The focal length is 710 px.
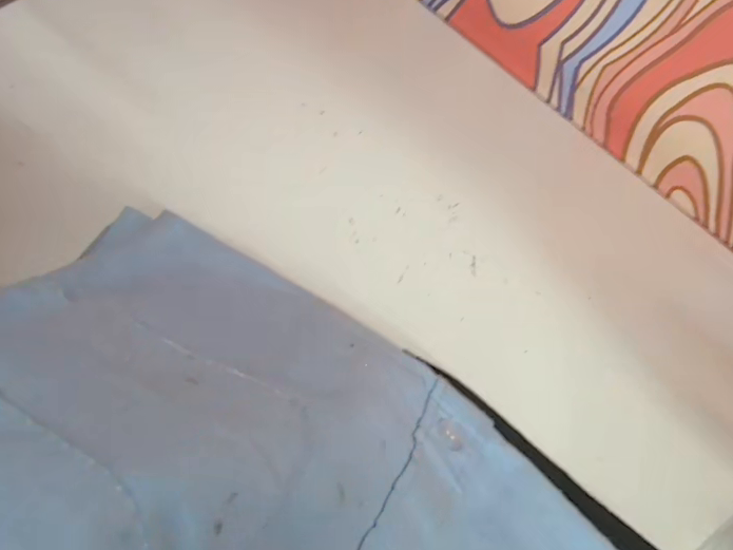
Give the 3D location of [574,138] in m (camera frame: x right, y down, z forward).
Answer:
(0.170, -0.102, 0.602)

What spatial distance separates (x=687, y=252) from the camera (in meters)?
0.585

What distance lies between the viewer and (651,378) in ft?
1.580

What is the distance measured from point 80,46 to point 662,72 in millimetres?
448

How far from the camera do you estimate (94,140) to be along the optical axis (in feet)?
1.282

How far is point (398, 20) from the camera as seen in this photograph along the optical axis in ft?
1.937

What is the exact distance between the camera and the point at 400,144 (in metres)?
0.504

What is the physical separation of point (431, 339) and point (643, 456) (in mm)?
153

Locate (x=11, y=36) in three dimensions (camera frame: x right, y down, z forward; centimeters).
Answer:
(-20.4, -12.6, 40.7)

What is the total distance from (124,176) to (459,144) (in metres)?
0.251

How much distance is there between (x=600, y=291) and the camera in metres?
0.509

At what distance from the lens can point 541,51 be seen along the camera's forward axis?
0.631 metres

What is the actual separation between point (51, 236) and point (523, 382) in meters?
0.275

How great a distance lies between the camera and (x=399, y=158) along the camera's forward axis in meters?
0.494

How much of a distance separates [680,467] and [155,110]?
38.4 centimetres

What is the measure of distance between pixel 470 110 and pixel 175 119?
24.0cm

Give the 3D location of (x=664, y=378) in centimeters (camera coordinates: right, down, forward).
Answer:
(20.3, 6.8, 48.8)

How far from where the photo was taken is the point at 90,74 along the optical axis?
0.417 m
